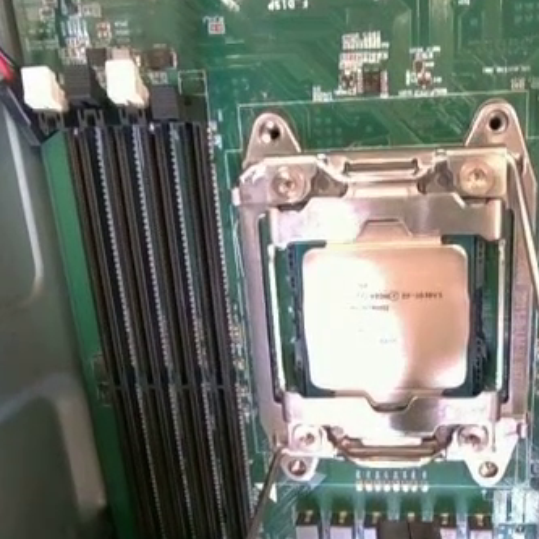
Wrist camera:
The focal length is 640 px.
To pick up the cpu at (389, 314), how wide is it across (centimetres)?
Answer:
4.4 cm
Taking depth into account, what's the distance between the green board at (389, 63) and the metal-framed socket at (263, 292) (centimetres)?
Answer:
6.6 cm
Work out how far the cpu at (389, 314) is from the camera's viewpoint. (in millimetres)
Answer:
167 mm
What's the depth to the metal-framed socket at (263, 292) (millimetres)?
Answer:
175 mm
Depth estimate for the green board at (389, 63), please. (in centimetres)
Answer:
15.5 cm
